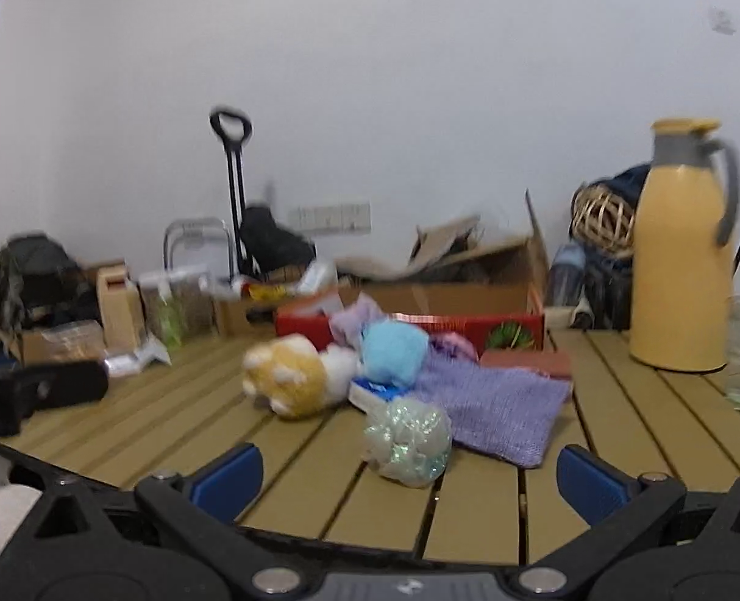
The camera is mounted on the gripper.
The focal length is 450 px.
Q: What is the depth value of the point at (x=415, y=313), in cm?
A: 74.0 cm
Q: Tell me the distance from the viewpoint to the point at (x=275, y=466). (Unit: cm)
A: 33.2 cm
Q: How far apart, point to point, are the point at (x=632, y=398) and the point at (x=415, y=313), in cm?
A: 40.2 cm
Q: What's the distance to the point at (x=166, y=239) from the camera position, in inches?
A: 58.6 in
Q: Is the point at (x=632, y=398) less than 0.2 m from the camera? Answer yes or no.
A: no
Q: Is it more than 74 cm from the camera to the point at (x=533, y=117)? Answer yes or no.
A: yes
